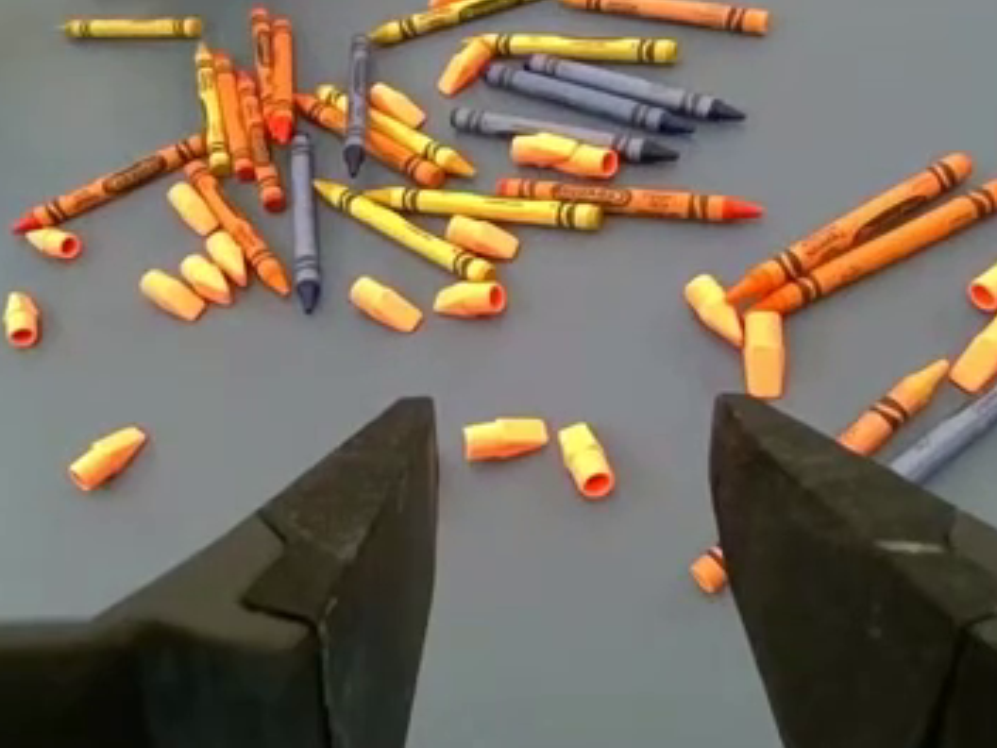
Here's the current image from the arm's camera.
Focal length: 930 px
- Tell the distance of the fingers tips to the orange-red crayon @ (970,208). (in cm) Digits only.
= 22.2
